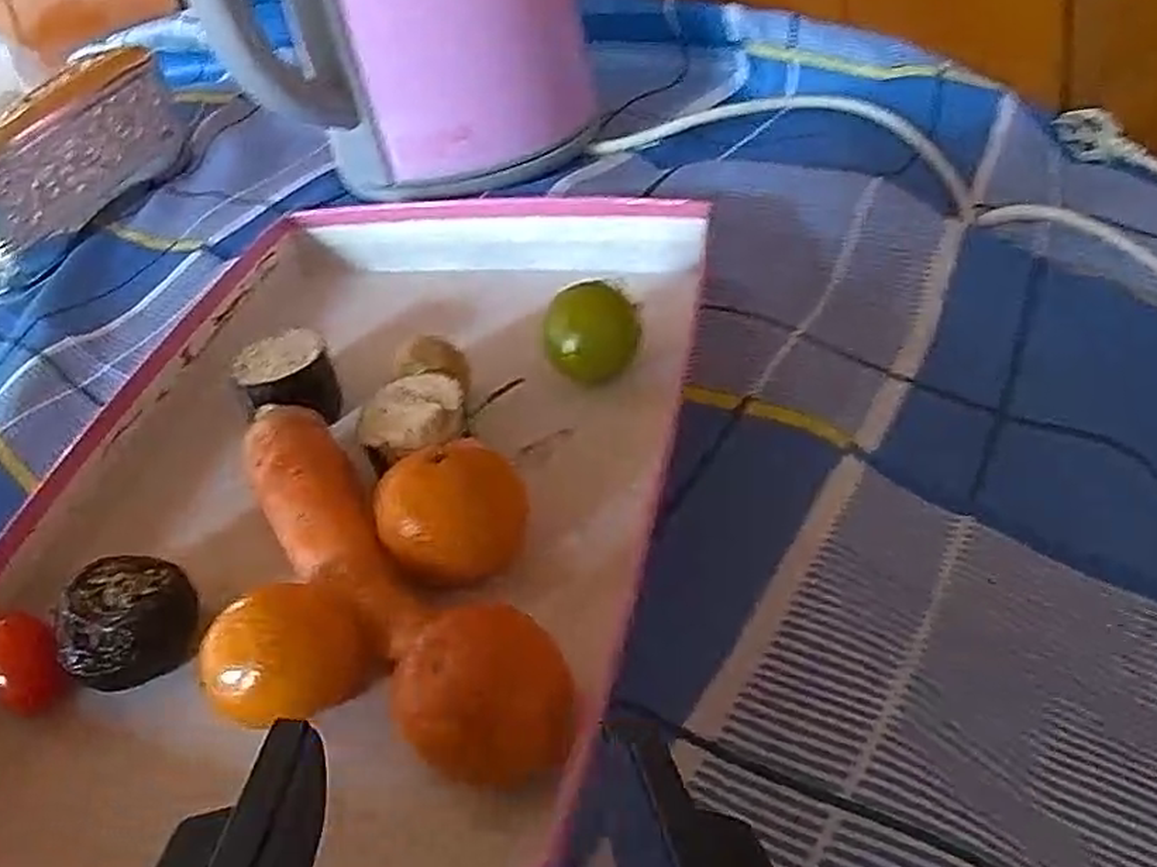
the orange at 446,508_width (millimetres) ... 39
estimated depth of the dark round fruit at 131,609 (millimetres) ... 220
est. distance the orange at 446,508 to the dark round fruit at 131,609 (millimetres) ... 89
